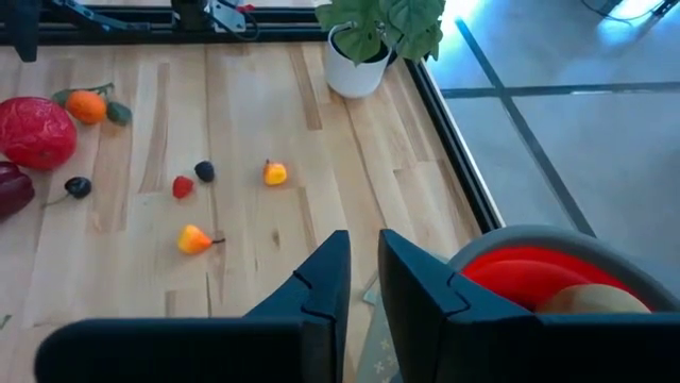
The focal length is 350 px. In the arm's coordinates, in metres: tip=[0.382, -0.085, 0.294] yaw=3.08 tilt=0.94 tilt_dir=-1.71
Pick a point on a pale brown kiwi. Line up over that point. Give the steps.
Pale brown kiwi: at (584, 298)
Where the gripper would land: (316, 363)
Error right in the image ≈ 0.148 m
Error up in the image ≈ 0.014 m
Image right, in the arm's axes = (cos(yaw), sin(yaw)) = (cos(3.08), sin(3.08)) = (-0.998, 0.062)
Image up, in the arm's axes = (-sin(yaw), cos(yaw)) = (-0.062, -0.998)
Move = error right × image right + error up × image up = 0.148 × (-0.998, 0.062) + 0.014 × (-0.062, -0.998) = (-0.149, -0.005) m
Target = tip + move = (0.382, -0.085) + (-0.149, -0.005) = (0.233, -0.090) m
Length of the move = √((-0.149)² + (-0.005)²) = 0.149 m
Already lined up (within 0.02 m)? 0.149 ≥ 0.02, so no
